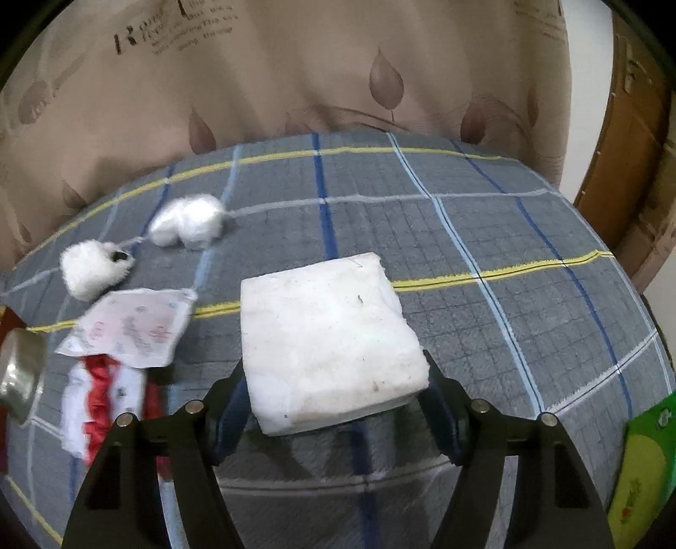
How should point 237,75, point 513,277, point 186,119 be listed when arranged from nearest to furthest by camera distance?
point 513,277 → point 237,75 → point 186,119

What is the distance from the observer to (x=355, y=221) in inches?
8.25

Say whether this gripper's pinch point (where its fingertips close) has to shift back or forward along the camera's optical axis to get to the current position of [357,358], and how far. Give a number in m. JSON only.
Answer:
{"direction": "back", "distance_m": 0.033}

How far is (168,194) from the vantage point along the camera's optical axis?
269mm

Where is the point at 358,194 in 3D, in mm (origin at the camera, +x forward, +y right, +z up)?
(237, 20, 88)

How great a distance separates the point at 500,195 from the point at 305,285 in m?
0.25

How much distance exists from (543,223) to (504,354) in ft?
0.58

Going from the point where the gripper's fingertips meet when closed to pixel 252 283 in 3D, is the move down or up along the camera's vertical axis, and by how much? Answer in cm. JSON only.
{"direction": "up", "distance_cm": 3.8}

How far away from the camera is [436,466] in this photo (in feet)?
0.31

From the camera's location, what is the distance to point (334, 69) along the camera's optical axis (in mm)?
251

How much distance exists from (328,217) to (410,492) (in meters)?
0.20

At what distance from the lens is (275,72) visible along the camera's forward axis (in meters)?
0.24

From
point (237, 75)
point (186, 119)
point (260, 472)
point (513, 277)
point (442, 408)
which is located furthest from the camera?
point (186, 119)

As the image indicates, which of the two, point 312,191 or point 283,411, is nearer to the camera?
point 283,411

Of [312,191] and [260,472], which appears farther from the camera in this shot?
[312,191]

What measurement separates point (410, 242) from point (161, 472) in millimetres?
222

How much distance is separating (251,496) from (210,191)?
0.968 feet

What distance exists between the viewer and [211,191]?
26.3 centimetres

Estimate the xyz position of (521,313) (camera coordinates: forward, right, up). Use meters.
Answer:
(0.144, 0.126, -0.019)

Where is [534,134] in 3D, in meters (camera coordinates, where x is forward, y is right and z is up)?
(0.293, 0.342, 0.264)

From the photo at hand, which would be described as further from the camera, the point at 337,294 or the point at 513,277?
the point at 513,277

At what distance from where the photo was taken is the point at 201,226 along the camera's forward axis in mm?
191

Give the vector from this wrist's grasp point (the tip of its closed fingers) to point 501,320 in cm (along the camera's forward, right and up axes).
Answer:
(1.4, 10.6, 1.5)

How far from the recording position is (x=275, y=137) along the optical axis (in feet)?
1.01

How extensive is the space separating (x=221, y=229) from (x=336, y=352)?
17.6 centimetres

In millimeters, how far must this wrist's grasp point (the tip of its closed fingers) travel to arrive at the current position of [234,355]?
62

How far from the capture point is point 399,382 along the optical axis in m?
0.09
